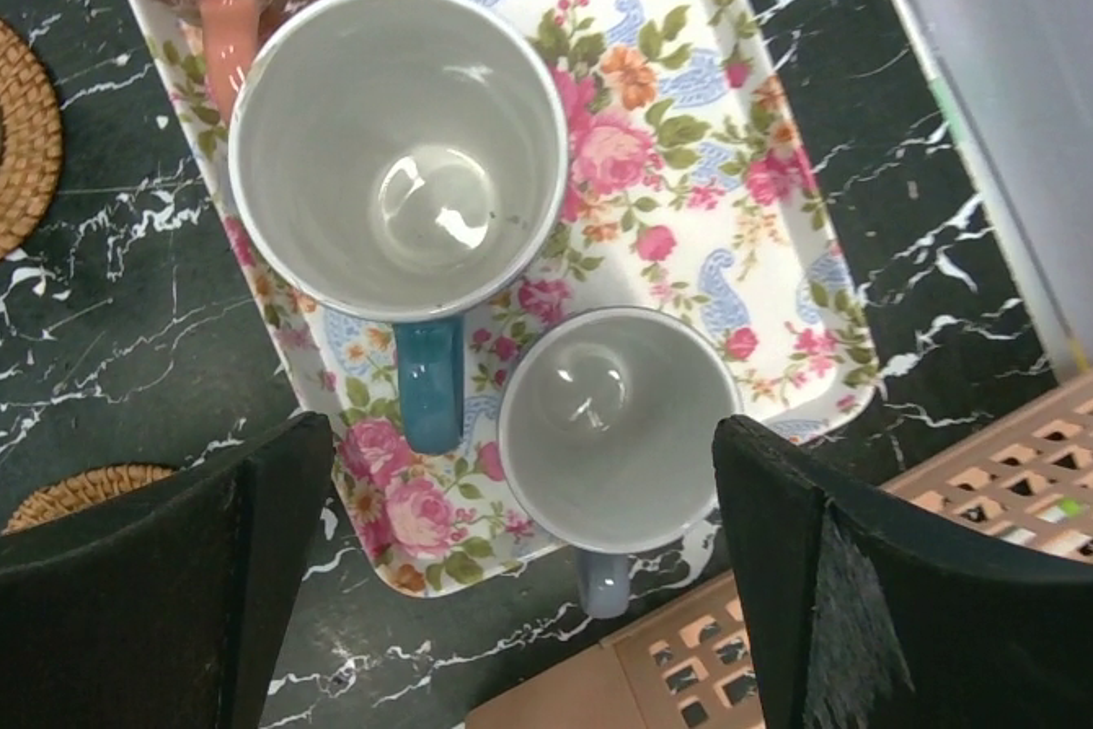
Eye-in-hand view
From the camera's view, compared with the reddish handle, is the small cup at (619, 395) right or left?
right
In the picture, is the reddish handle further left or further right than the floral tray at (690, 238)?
left
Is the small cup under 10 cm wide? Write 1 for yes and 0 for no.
1
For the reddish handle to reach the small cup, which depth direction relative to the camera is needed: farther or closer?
farther
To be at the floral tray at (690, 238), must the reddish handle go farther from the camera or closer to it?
farther
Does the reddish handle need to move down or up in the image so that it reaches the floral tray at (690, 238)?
down
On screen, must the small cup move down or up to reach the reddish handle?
up
